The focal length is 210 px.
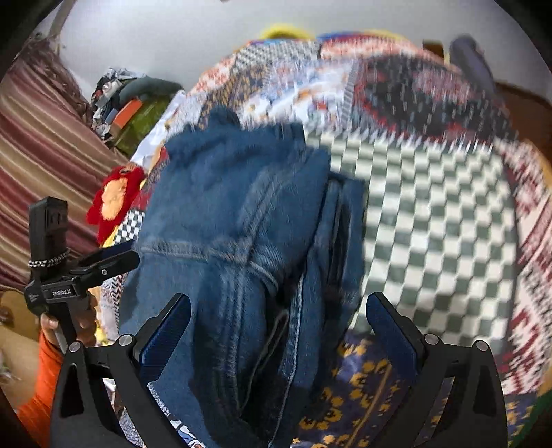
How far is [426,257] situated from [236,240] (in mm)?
141

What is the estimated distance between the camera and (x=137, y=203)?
0.412 meters

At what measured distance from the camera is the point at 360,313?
0.492 feet

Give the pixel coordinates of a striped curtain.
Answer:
[41, 155]

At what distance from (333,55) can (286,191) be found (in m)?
0.419

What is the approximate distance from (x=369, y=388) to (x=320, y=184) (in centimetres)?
15.7

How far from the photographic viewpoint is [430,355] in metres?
0.051

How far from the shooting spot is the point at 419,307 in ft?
0.419

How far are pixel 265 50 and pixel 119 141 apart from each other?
1440 mm

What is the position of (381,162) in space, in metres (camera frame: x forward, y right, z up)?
(0.180, 0.100, 0.067)

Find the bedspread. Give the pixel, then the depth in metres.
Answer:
(431, 214), 0.142 metres

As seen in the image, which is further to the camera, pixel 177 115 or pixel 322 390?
pixel 177 115

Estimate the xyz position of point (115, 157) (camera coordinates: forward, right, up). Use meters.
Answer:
(1.299, -1.347, 0.620)

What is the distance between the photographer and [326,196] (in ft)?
0.447

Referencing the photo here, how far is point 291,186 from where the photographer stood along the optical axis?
127mm

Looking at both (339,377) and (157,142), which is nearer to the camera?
(339,377)

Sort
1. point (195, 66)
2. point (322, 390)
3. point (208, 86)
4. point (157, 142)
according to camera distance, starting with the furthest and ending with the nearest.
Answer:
1. point (195, 66)
2. point (157, 142)
3. point (208, 86)
4. point (322, 390)

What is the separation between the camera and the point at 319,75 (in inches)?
9.62

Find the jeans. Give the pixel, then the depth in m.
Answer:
(242, 224), 0.121 m

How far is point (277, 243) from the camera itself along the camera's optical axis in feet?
0.381
